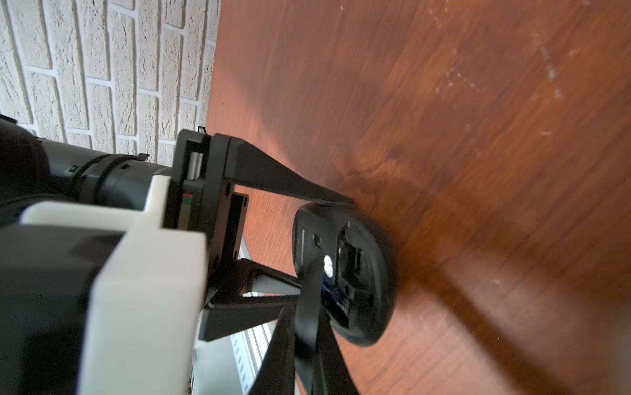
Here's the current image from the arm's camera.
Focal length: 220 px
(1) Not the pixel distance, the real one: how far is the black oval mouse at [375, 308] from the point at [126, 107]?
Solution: About 29.3 inches apart.
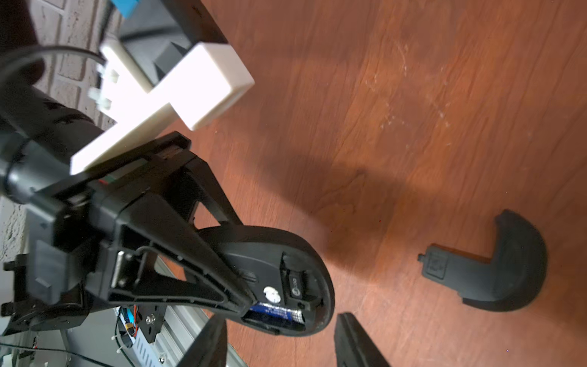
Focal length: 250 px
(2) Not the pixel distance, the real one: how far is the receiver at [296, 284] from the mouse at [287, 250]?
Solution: About 0.7 inches apart.
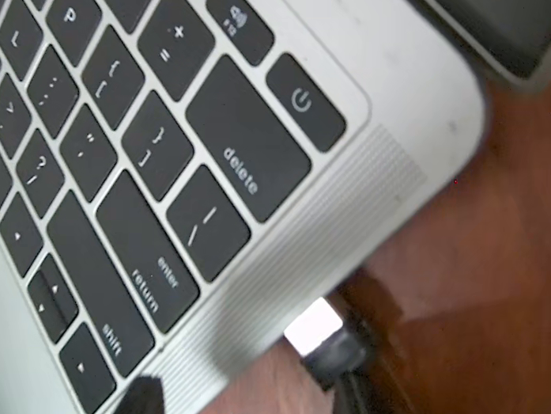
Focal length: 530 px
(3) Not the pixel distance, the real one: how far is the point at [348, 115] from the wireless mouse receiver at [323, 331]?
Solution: About 1.5 inches apart.
